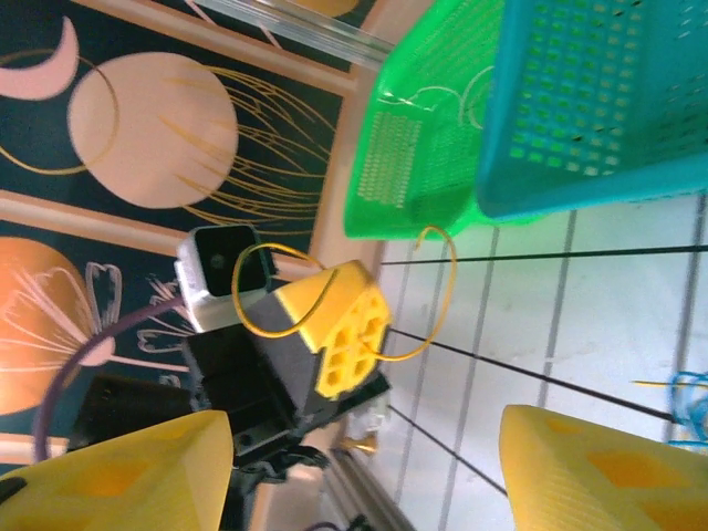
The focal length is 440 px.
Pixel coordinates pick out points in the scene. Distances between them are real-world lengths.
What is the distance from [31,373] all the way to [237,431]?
628 mm

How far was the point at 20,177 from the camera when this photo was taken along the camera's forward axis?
2.112ft

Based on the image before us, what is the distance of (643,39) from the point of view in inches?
12.03

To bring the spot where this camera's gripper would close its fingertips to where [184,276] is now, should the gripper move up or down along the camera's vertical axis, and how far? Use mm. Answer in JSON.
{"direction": "up", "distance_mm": 31}

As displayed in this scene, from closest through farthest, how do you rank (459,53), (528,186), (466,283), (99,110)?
(528,186), (466,283), (459,53), (99,110)

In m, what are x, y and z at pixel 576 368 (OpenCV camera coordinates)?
(0.164, 0.072, 0.318)

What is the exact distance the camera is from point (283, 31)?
75.2 centimetres

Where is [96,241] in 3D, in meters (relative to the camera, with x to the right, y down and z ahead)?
(-0.400, -0.044, 0.676)

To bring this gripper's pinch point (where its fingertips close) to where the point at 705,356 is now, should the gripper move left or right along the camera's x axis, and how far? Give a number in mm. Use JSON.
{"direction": "right", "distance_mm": 193}

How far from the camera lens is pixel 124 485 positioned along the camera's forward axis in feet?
0.224

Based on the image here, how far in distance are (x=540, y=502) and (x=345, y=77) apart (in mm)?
824

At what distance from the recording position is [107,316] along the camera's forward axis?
2.233 feet

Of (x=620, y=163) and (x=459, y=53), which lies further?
(x=459, y=53)

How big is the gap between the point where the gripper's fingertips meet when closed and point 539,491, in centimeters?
3.5

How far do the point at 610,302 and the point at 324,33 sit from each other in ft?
2.210

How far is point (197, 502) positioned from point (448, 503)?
416 mm

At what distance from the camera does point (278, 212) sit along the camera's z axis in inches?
30.05

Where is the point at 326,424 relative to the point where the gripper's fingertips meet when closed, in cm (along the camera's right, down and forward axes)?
(-1.5, 4.2, 12.4)

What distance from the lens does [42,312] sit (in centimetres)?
65.3

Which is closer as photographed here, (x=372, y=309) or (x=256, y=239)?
(x=372, y=309)

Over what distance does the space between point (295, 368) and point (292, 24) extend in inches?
28.67

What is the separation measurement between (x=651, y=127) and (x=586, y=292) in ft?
0.398

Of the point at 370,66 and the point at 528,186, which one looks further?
the point at 370,66

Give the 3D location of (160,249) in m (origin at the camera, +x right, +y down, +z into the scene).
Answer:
(-0.312, -0.033, 0.704)

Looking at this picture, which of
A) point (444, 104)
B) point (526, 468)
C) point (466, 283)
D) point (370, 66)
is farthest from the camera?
point (370, 66)

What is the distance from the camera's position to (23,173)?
645mm

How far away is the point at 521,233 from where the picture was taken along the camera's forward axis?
1.346 feet
